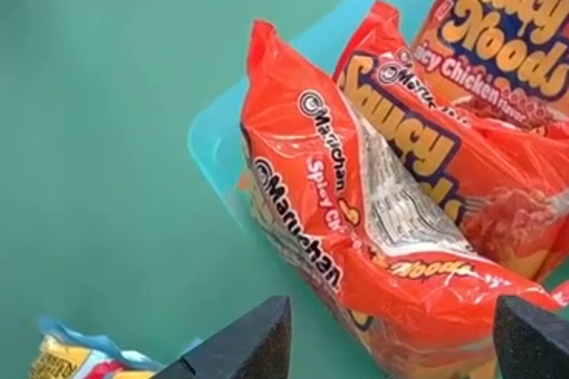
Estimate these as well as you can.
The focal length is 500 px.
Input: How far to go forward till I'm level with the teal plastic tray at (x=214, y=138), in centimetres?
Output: 15.3 cm
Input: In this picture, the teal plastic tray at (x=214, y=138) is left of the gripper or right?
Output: left
